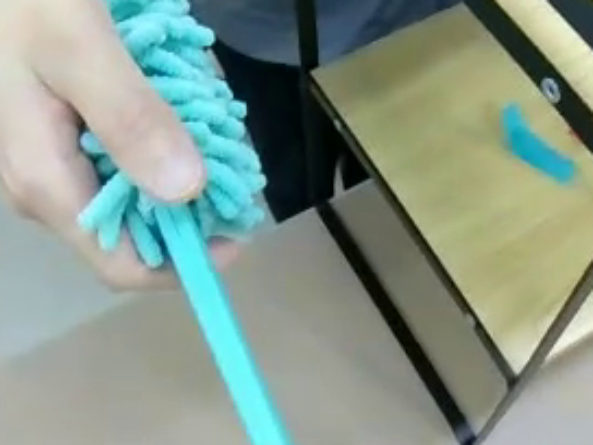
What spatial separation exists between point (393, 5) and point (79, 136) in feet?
1.514

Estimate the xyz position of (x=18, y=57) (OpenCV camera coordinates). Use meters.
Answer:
(-0.085, -0.051, 0.229)

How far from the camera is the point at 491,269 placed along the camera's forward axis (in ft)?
1.209

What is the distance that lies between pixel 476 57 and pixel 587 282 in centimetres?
21.3

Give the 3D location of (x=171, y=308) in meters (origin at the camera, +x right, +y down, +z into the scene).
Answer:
(-0.087, 0.060, 0.544)

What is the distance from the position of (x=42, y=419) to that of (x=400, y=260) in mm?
271

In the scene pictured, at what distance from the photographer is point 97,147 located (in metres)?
0.231

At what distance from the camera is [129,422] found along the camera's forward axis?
0.509 meters

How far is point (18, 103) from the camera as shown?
0.750 ft

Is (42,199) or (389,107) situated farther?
(389,107)

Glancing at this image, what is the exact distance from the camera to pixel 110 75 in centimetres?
21.6

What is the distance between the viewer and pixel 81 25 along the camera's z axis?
8.71 inches

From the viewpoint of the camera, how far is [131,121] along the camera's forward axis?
21.3 cm

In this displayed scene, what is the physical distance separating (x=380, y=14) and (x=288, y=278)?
0.812 feet

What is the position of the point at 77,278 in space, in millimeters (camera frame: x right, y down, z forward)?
(-442, 111, 1558)

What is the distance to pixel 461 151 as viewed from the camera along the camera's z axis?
1.306ft

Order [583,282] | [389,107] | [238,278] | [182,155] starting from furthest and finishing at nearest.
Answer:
1. [238,278]
2. [389,107]
3. [583,282]
4. [182,155]

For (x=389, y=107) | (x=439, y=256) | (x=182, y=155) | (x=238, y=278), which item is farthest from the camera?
(x=238, y=278)

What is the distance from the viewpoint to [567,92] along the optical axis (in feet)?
0.663

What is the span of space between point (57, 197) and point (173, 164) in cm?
4.1

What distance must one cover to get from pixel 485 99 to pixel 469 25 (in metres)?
0.052

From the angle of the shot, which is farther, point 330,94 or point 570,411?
point 570,411

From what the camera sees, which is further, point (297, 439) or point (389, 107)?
point (297, 439)
